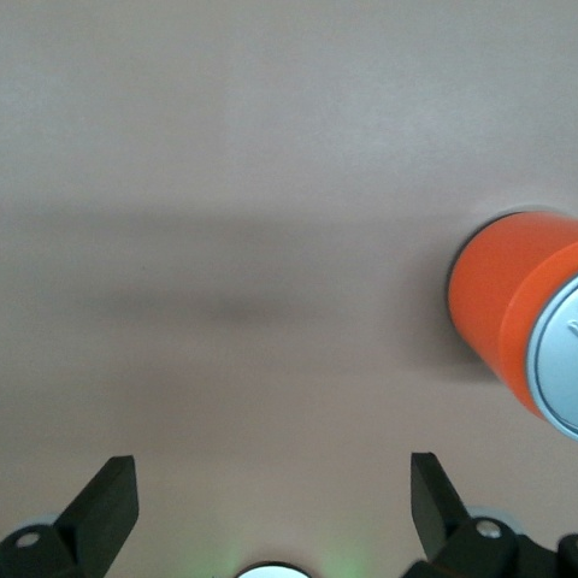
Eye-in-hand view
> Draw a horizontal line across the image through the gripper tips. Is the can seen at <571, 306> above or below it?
Above.
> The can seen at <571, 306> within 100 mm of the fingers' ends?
No.
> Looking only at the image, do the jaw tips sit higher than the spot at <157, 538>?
Yes.
